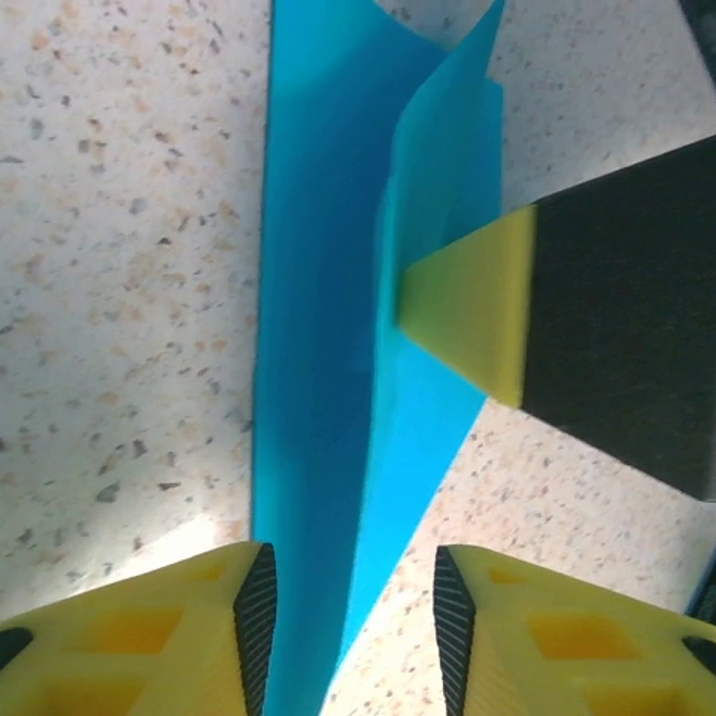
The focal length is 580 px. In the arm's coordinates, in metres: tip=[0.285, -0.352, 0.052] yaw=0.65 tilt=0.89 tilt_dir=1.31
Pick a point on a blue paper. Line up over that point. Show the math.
Blue paper: pixel (375, 182)
Spot straight below the gripper: (219, 521)
Error right in the picture: about 0.045 m
Error up in the picture: about 0.082 m
Picture right, in the arm's axes = (cos(yaw), sin(yaw)) = (cos(0.65), sin(0.65)) = (0.796, 0.605)
Picture up, in the arm's axes = (-sin(yaw), cos(yaw)) = (-0.605, 0.796)
Move = error right * picture right + error up * picture up = 0.045 * (0.796, 0.605) + 0.082 * (-0.605, 0.796) = (-0.014, 0.092) m
New position = tip + move = (0.285, -0.352) + (-0.014, 0.092) = (0.271, -0.260) m
Distance to move = sqrt((-0.014)^2 + 0.092^2) = 0.093 m
Lined up before moving (within 0.02 m)? 0.093 >= 0.02, so no
